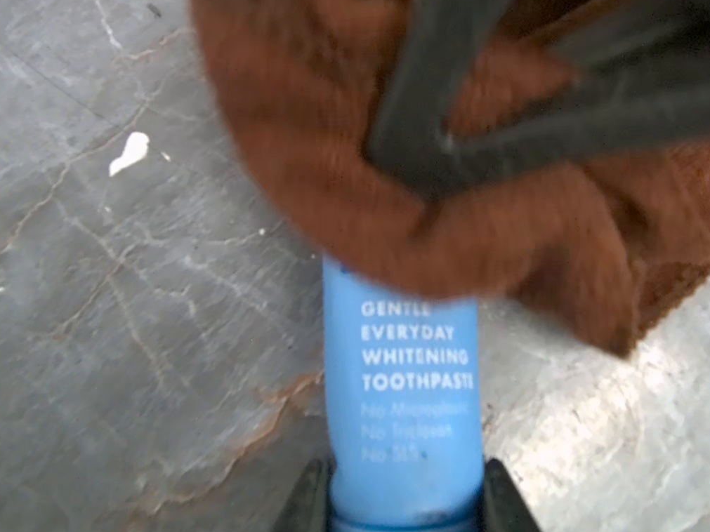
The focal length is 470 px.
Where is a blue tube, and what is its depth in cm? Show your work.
Position in the image: (403, 397)
Endpoints: (332, 444), (481, 444)
Size in pixels = 481 − 332 = 149 px
Physical size ≈ 2.6 cm
Distance from the camera = focal length × physical size ÷ size in pixels = 470 × 2.6 ÷ 149 = 8.2 cm
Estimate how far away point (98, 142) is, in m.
0.113
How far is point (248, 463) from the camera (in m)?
0.101
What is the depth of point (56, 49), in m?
0.117
